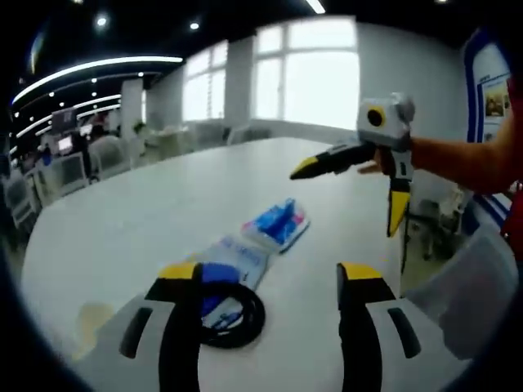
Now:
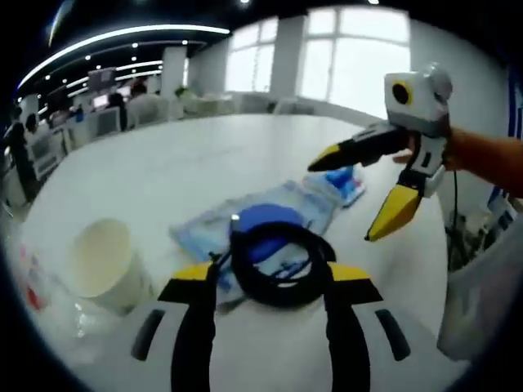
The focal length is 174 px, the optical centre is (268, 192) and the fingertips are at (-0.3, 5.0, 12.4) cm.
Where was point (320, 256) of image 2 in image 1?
[253, 306]
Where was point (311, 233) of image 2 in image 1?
[246, 287]
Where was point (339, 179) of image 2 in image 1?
[278, 221]
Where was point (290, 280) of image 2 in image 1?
[227, 329]
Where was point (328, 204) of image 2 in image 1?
[261, 256]
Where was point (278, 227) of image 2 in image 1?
[217, 286]
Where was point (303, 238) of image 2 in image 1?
[237, 293]
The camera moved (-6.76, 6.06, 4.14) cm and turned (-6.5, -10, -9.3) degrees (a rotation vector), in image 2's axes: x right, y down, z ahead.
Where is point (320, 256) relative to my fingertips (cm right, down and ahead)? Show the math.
Match in image 1: (253, 306)
Lens distortion: too large to triangulate
Estimated depth ~ 17.3 cm
Right of the camera ~ 5.7 cm
Down from the camera ~ 6.9 cm
Offset = (right, down, depth) - fingertips = (5.7, 6.9, 17.3) - (-0.3, 5.0, 12.4) = (6.0, 1.9, 4.9) cm
If I closed now, would that point be between the fingertips? no
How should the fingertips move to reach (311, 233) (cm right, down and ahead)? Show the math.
Match in image 1: (246, 287)
Lens distortion: too large to triangulate
Estimated depth ~ 20.6 cm
Right of the camera ~ 5.4 cm
Down from the camera ~ 5.1 cm
Offset = (right, down, depth) - fingertips = (5.4, 5.1, 20.6) - (-0.3, 5.0, 12.4) = (5.7, 0.1, 8.2) cm
If I closed now, would that point be between the fingertips? no
